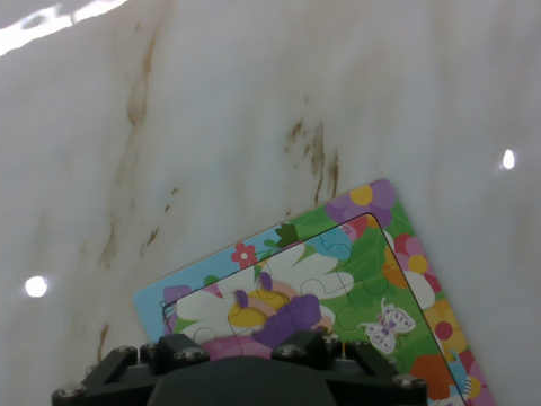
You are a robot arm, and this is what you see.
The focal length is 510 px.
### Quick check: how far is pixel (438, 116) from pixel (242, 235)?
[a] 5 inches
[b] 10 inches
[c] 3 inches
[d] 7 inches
a

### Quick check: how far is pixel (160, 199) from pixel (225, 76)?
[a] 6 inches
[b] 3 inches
b

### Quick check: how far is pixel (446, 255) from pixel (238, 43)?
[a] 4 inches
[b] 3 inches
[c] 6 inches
c

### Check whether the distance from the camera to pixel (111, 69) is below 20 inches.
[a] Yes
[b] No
a

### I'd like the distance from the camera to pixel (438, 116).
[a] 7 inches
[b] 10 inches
b

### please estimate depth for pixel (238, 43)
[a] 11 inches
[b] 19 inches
a

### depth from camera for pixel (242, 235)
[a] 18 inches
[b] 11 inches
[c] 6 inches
b

